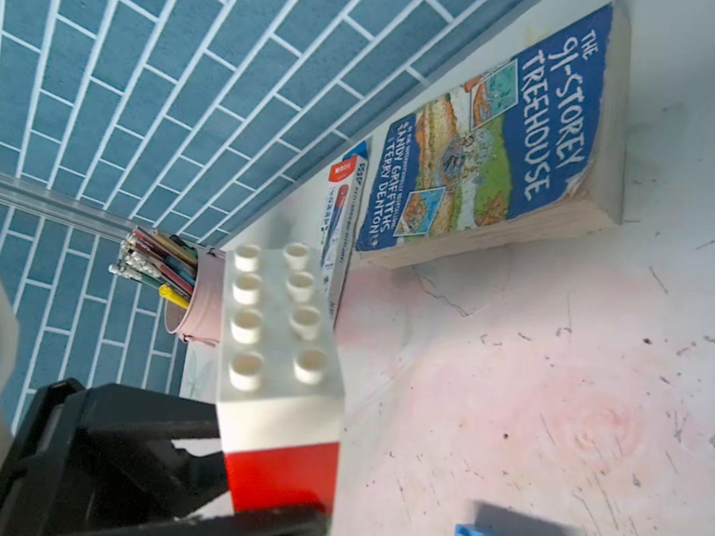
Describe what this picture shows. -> A black gripper holds a white and red toy brick stack above a marked white surface, with a book, a narrow box and a pink container of pencils nearby.
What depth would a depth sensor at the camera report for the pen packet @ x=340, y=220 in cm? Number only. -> 48.6
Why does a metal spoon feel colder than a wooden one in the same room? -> Metal conducts heat away from your hand faster than wood does.
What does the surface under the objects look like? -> It is a whitish surface with pinkish stains and dark scuff marks.
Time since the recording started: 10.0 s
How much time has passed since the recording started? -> 10.0 s
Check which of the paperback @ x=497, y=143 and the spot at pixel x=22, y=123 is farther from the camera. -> spot at pixel x=22, y=123
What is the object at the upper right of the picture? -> a book
